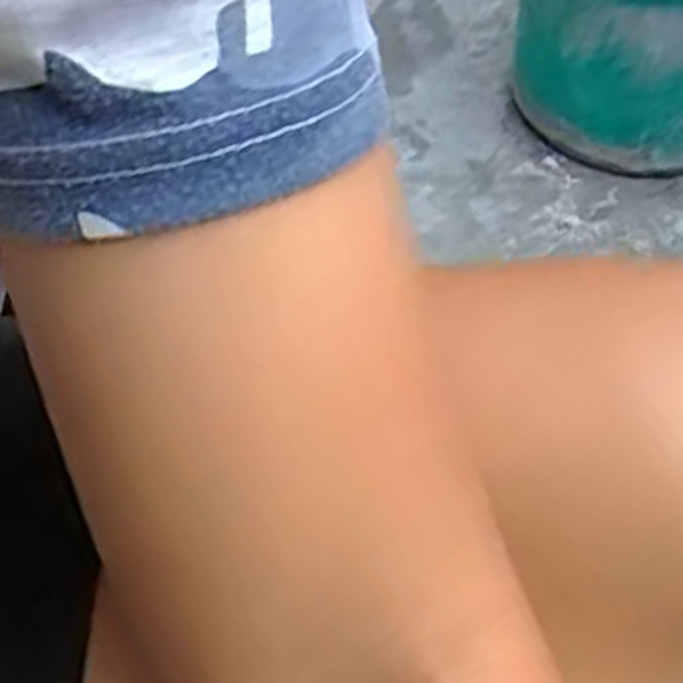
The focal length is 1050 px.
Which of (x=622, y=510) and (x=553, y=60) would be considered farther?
(x=553, y=60)

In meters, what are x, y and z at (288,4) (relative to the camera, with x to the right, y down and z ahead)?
(-0.009, -0.057, 0.175)

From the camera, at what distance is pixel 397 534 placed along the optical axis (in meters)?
0.197

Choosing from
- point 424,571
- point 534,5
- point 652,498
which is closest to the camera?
point 424,571

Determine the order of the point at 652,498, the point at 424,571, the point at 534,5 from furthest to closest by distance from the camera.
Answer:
the point at 534,5 > the point at 652,498 > the point at 424,571

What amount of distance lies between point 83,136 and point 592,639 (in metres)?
0.158

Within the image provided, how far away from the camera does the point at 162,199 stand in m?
0.173

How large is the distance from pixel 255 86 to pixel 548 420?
0.357 ft

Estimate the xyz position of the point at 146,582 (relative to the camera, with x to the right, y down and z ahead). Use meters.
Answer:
(-0.037, 0.046, 0.206)

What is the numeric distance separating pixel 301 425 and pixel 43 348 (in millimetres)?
52

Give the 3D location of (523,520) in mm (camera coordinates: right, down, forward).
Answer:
(42, 41, 242)

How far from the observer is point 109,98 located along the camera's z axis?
6.55 inches

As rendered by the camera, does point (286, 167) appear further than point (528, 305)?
No

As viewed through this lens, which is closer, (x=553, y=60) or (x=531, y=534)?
(x=531, y=534)

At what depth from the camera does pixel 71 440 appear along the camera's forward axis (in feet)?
0.669

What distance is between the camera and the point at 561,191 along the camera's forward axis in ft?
2.986

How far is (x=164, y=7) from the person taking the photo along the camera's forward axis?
165 millimetres

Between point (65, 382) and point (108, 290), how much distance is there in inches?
0.93

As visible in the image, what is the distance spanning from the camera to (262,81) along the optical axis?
0.173 metres

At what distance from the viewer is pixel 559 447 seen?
0.239 meters

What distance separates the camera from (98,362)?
19.1 cm

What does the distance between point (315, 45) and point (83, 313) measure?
0.205 ft
